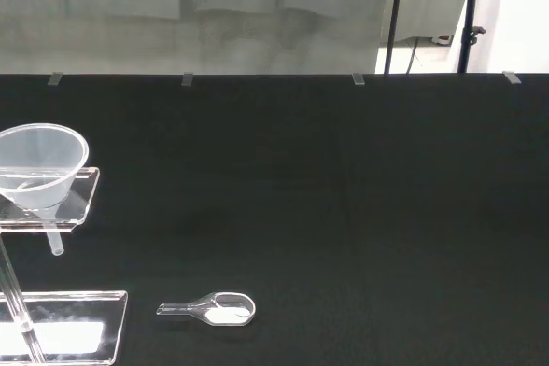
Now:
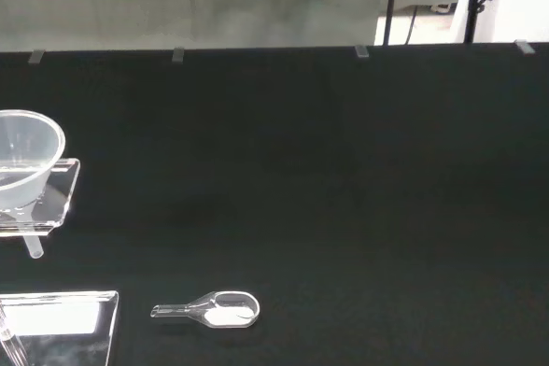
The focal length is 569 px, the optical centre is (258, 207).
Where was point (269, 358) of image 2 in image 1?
[263, 354]
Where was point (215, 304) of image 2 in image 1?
[215, 304]
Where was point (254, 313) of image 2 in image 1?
[250, 312]
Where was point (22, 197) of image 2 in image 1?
[49, 199]
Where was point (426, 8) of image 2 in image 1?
[427, 40]
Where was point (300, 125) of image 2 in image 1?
[298, 146]
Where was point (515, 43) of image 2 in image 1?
[504, 74]
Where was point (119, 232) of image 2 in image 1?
[129, 238]
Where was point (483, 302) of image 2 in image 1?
[460, 309]
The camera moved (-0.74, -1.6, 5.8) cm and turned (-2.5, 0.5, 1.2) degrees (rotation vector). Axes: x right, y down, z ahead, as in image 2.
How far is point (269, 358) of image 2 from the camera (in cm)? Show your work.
Match in image 1: (263, 354)
Lens distortion: small
Without the rotation = (263, 354) rotated by (2.5, -0.5, -1.2) degrees = (261, 328)
Shift in y = 328 - 358 = -30 px
Pixels from centre = 328 - 207 = 121 px
Depth = (focal length * move down - pixels from centre * move ahead) / shift = (569 * (-1.6) - 121 * 5.8) / (-30) = (-910.4 - 701.8) / (-30) = -1612.2 / (-30) = 53.7 cm
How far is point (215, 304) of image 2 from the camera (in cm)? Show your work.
Match in image 1: (215, 304)
Lens distortion: small
Without the rotation = (215, 304) rotated by (2.5, -0.5, -1.2) degrees = (212, 280)
Shift in y = 280 - 304 = -24 px
Pixels from centre = 280 - 207 = 73 px
Depth = (focal length * move down - pixels from centre * move ahead) / shift = (569 * (-1.6) - 73 * 5.8) / (-24) = (-910.4 - 423.4) / (-24) = -1333.8 / (-24) = 55.6 cm
